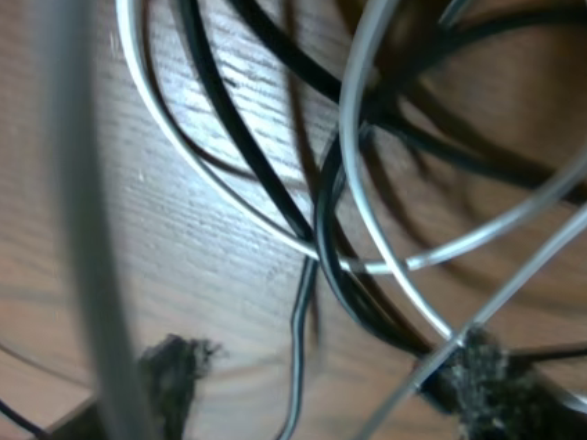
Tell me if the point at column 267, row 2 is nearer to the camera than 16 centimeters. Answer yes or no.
Yes.
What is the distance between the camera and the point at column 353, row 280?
~15.4 centimeters.
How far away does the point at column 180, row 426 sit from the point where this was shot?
~8.9 centimeters.
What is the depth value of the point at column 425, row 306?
~14.9 centimeters.
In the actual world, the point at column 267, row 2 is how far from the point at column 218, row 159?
~4.7 centimeters.
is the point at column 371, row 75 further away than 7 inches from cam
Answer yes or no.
No.
